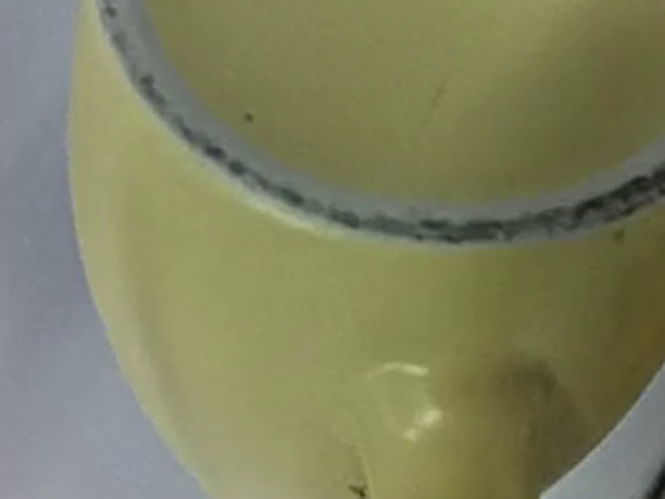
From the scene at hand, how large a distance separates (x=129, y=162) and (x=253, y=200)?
14 millimetres

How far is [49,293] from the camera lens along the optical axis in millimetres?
454

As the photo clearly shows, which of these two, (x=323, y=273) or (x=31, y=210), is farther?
(x=31, y=210)

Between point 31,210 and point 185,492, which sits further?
point 31,210

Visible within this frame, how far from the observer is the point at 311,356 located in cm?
6.8

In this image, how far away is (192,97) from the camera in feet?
0.207

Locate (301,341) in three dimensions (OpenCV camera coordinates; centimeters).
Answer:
(-0.3, 0.7, 6.8)

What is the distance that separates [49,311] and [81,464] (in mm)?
87

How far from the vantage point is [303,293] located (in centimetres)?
6.4

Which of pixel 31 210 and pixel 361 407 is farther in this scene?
pixel 31 210

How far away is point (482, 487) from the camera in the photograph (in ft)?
0.216

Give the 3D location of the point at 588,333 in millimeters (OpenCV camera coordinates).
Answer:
(21, 7, 69)

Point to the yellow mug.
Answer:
(426, 79)

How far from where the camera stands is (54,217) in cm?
47.4

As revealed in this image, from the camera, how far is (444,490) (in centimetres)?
6.6

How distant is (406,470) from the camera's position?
66mm

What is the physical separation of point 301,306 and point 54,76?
1.637 ft
